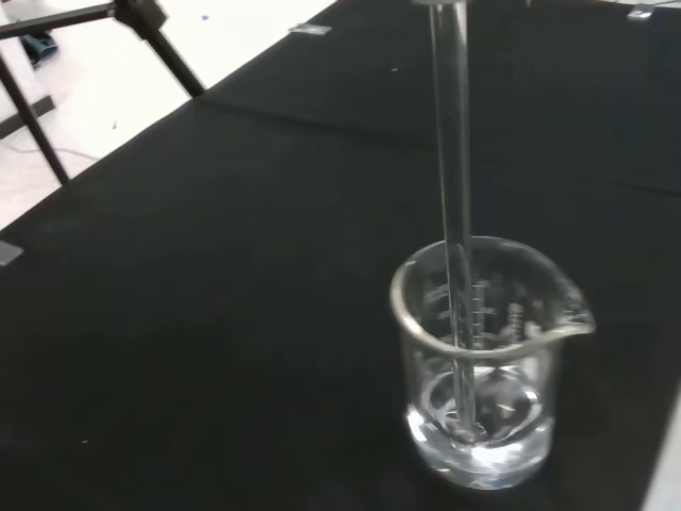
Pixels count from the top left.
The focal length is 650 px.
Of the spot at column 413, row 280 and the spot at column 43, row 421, the spot at column 43, row 421 is lower.
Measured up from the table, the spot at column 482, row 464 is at 2 cm.
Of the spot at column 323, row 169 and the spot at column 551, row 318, the spot at column 323, row 169 is lower.
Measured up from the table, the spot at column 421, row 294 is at 8 cm.
